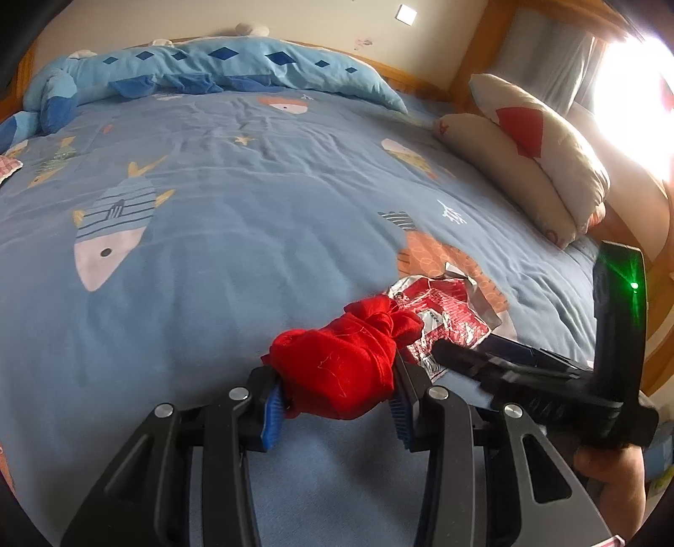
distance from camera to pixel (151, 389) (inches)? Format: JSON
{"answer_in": 4.2}
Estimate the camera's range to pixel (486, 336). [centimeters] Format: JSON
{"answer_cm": 19.6}
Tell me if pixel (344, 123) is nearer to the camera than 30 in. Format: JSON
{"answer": true}
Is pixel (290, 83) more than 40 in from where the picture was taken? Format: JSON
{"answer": false}
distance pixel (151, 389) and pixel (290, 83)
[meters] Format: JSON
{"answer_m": 0.844}
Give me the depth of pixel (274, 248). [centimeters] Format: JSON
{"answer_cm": 20.4}
